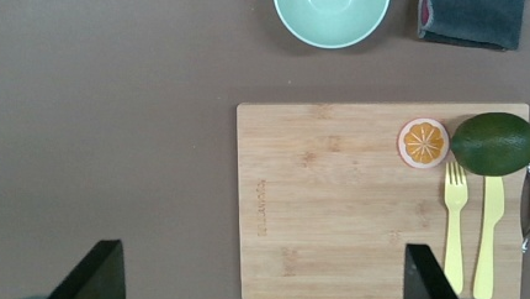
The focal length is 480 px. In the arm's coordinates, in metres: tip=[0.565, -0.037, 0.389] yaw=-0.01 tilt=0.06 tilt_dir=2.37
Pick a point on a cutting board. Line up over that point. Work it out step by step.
Cutting board: at (334, 205)
Spot straight below the gripper: (301, 108)
Error right in the picture ≈ 0.037 m
Error up in the picture ≈ -0.113 m
Picture right, in the arm's axes = (cos(yaw), sin(yaw)) = (cos(-0.01), sin(-0.01)) = (1.000, -0.010)
Picture up, in the arm's axes = (-sin(yaw), cos(yaw)) = (0.010, 1.000)
Move = error right × picture right + error up × picture up = 0.037 × (1.000, -0.010) + (-0.113) × (0.010, 1.000) = (0.036, -0.113) m
Target = tip + move = (0.565, -0.037) + (0.036, -0.113) = (0.601, -0.150) m
Length of the move = √(0.036² + (-0.113)²) = 0.119 m
Lined up to begin with (within 0.02 m)? 0.119 ≥ 0.02, so no
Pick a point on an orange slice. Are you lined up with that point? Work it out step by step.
Orange slice: at (424, 141)
Spot straight below the gripper: (301, 108)
Error right in the picture ≈ 0.137 m
Error up in the picture ≈ -0.037 m
Picture right, in the arm's axes = (cos(yaw), sin(yaw)) = (cos(-0.01), sin(-0.01)) = (1.000, -0.010)
Picture up, in the arm's axes = (-sin(yaw), cos(yaw)) = (0.010, 1.000)
Move = error right × picture right + error up × picture up = 0.137 × (1.000, -0.010) + (-0.037) × (0.010, 1.000) = (0.137, -0.038) m
Target = tip + move = (0.565, -0.037) + (0.137, -0.038) = (0.702, -0.075) m
Length of the move = √(0.137² + (-0.038)²) = 0.142 m
Lined up (within 0.02 m)? 0.142 ≥ 0.02, so no
